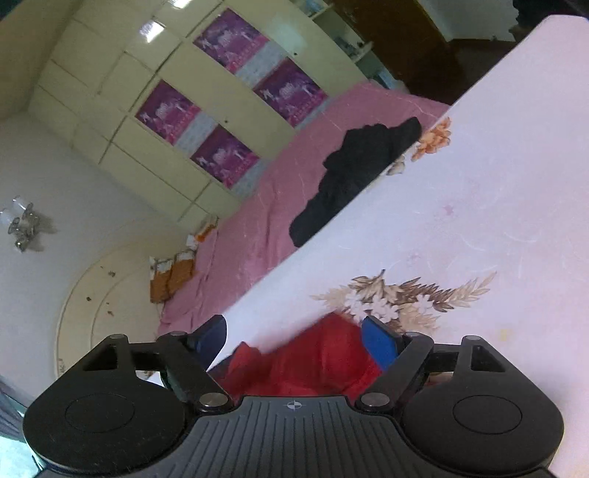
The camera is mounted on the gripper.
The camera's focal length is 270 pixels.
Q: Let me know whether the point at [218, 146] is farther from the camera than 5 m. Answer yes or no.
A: no
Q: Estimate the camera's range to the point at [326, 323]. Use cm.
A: 28.0 cm
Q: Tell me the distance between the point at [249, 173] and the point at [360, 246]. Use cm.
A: 206.0 cm
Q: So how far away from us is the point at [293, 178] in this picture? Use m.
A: 1.310 m
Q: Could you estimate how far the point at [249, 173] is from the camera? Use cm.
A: 220.6 cm
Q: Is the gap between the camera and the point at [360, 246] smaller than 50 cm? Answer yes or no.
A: yes
